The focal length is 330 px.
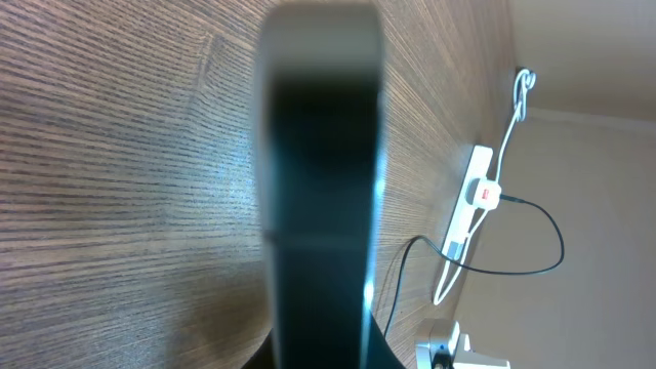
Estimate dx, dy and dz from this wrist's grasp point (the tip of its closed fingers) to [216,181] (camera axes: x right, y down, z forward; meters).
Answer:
(-0.051, -0.035, 0.059)

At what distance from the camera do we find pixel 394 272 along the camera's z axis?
395 mm

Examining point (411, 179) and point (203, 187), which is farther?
point (411, 179)

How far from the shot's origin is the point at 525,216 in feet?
2.797

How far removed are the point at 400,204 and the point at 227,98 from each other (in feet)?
0.807

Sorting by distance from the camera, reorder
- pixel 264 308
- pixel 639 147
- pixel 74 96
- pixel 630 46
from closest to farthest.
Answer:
pixel 74 96, pixel 264 308, pixel 630 46, pixel 639 147

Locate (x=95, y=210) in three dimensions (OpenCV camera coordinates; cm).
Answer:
(-8.2, 0.9, 11.6)

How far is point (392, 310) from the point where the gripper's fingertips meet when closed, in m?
0.367

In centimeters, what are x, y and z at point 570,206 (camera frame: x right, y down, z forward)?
(58.9, 5.1, 80.2)

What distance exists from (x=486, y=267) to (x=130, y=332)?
3.029 ft

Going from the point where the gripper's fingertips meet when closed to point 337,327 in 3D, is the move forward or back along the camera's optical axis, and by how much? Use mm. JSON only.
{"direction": "back", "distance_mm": 37}

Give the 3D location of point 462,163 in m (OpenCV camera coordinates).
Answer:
(0.216, -0.036, 0.534)

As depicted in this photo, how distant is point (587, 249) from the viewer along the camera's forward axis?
776 mm

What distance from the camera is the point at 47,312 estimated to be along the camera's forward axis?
111 mm

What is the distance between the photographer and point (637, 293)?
0.725m

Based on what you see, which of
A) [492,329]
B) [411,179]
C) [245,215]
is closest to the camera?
[245,215]

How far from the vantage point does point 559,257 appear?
806mm

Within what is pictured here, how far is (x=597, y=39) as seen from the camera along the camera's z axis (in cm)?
54.8

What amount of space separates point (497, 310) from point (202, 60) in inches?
37.92

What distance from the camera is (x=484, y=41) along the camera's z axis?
1.498ft

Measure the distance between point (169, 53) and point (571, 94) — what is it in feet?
2.938

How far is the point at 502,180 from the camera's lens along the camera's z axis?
34.76 inches

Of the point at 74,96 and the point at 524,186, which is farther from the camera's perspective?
the point at 524,186

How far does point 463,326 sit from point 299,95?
1.011 m

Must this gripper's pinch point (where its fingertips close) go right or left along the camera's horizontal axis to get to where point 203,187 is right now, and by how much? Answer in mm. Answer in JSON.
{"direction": "left", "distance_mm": 55}

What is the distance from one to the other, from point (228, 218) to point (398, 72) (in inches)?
7.39
